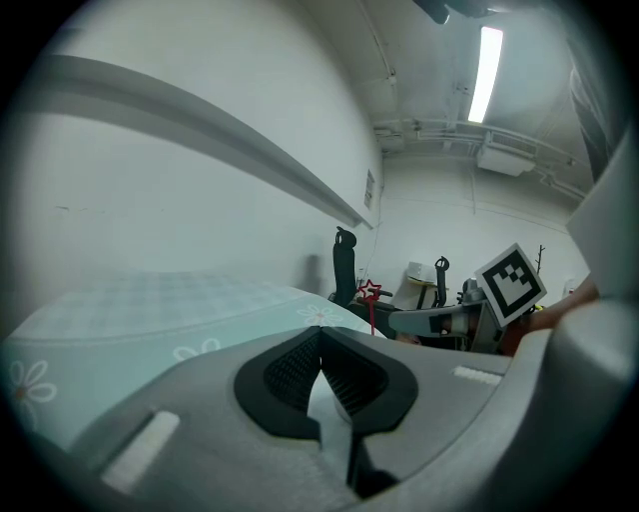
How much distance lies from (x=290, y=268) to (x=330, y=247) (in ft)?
2.310

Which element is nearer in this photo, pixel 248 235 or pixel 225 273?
pixel 225 273

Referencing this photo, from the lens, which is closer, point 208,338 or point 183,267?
point 208,338

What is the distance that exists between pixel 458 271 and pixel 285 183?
289.2cm

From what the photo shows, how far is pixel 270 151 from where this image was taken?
2.519 feet

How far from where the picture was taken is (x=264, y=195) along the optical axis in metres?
0.899

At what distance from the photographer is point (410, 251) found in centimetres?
243.9

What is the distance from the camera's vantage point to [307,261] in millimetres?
1440

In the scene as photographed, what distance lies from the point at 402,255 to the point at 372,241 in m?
0.619

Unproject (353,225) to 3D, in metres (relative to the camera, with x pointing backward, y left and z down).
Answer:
(-2.295, -0.551, -0.440)

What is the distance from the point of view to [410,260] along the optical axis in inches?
95.72

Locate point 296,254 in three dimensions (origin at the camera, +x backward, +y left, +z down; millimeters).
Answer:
(-1287, 195, 7)

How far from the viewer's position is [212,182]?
2.019 ft

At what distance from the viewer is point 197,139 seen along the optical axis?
48.5cm

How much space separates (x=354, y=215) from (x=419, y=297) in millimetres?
1665

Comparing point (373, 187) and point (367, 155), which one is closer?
point (367, 155)

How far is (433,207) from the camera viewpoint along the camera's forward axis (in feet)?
7.376

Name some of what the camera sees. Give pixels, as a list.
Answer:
- star [369, 290]
